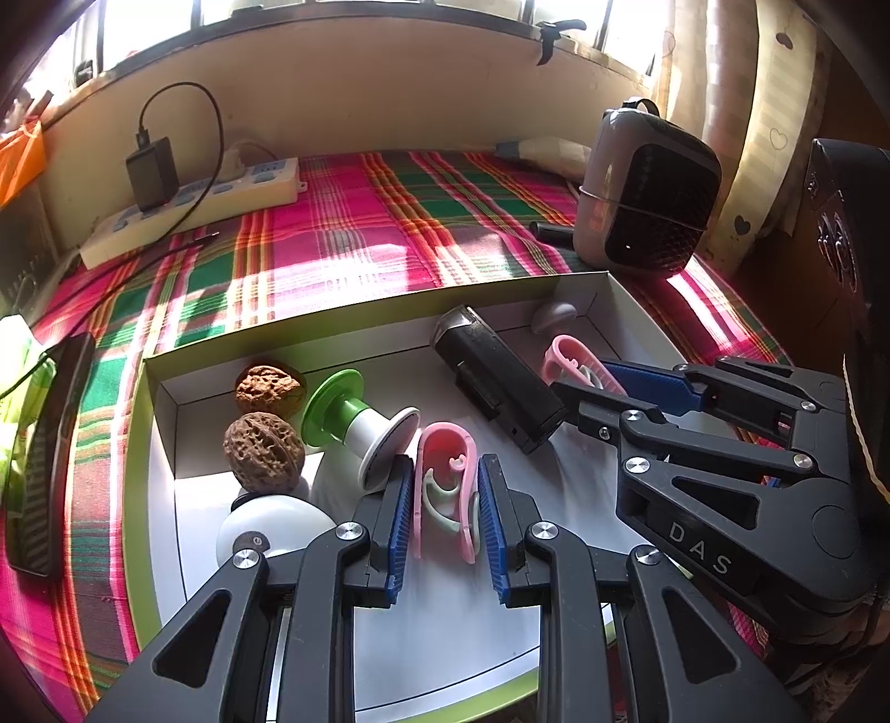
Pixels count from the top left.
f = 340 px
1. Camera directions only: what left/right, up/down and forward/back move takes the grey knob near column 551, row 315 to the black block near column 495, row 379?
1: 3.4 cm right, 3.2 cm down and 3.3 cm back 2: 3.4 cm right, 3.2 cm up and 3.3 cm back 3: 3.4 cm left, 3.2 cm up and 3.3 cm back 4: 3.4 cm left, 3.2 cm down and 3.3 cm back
4: 3.4 cm left, 3.2 cm down and 3.3 cm back
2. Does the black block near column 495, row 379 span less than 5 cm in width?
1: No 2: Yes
2: Yes
